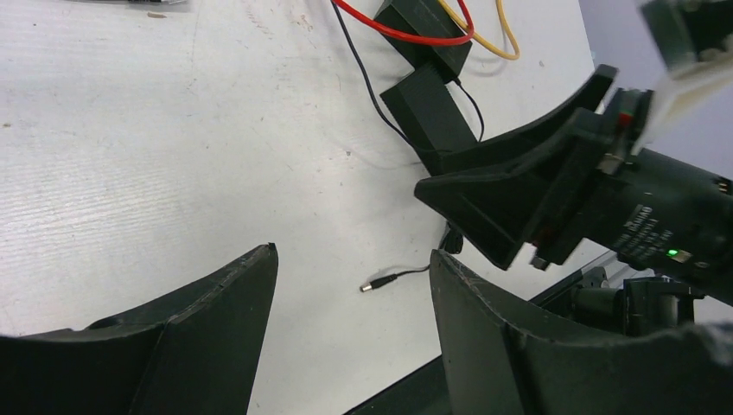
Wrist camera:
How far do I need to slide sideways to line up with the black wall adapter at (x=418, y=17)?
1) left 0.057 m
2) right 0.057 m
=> 2)
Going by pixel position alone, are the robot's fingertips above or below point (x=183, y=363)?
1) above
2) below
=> 1)
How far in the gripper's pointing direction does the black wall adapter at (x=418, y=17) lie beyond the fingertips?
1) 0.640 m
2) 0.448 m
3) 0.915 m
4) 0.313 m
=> 4)
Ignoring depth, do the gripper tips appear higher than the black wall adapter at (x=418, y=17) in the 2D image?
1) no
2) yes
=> 1)
